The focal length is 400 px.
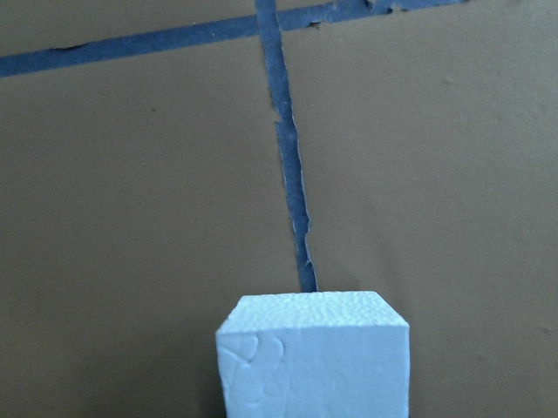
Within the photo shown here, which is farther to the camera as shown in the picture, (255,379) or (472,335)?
(472,335)

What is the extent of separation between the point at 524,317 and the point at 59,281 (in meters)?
0.22

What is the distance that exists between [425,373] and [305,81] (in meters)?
0.15

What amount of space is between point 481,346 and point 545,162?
9.2 cm

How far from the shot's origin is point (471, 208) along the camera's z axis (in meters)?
0.19

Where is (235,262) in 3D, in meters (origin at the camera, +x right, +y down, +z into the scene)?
(-0.021, 0.026, 0.191)

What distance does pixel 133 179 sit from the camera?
192mm

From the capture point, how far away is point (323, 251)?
191 mm

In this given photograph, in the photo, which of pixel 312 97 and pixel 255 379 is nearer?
pixel 255 379

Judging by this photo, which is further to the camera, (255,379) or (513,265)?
(513,265)

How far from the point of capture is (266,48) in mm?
191

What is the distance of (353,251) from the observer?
0.626ft

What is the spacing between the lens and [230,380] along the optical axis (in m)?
0.13

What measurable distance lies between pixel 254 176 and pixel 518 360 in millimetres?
153

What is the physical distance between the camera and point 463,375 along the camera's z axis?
0.625 feet

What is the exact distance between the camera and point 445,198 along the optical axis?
19.1 centimetres

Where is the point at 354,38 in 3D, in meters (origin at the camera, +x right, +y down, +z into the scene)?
(0.035, -0.080, 0.191)

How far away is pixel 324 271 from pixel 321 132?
66 mm

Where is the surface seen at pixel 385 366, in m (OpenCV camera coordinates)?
(0.033, 0.050, 0.128)

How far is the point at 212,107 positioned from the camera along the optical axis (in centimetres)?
19.2

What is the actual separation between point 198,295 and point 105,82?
11.1 cm
